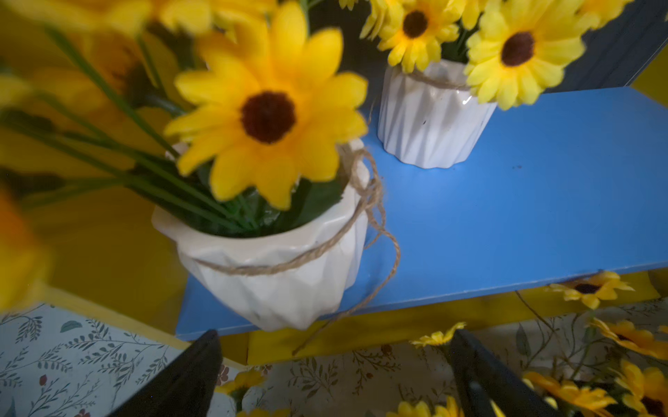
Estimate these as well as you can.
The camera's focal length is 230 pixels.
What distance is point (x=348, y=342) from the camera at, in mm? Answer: 251 millimetres.
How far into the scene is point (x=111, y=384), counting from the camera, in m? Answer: 0.235 metres.
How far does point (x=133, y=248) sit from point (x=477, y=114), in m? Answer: 0.218 metres.
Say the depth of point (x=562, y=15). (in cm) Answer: 8.2 centimetres.
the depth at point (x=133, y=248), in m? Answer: 0.107 metres.
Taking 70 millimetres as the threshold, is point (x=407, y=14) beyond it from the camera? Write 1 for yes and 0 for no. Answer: 1
